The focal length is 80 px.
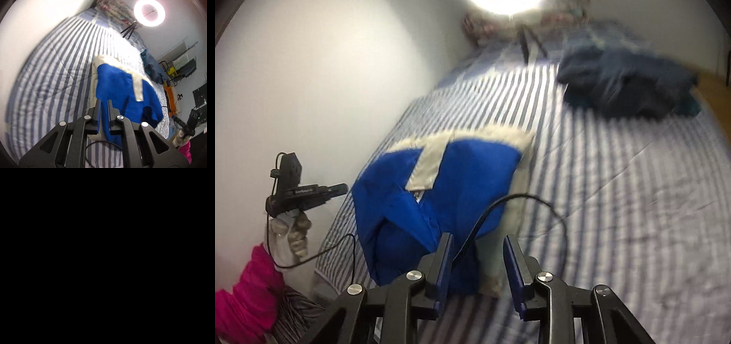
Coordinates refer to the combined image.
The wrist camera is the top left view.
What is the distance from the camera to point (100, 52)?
0.343m

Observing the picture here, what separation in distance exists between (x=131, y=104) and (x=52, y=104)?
8.22 inches

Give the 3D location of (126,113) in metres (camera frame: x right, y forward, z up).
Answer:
(0.059, 0.194, -0.080)

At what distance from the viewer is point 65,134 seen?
0.055m

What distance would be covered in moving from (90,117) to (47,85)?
6.10 inches

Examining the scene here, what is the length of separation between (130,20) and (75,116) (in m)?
1.249

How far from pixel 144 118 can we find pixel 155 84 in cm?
40.8

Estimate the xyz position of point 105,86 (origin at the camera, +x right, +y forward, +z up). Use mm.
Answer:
(4, 179, -9)

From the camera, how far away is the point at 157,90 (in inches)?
19.71

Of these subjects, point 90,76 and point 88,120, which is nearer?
point 88,120

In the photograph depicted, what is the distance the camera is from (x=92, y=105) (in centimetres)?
19.2

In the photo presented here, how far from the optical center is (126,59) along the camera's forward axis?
1.455ft

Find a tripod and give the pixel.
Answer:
(149,13)

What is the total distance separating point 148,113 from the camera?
0.741 ft

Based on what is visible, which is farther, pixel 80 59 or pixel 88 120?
pixel 80 59

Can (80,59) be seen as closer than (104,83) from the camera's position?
No

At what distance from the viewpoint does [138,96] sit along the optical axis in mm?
249

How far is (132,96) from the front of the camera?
230 mm
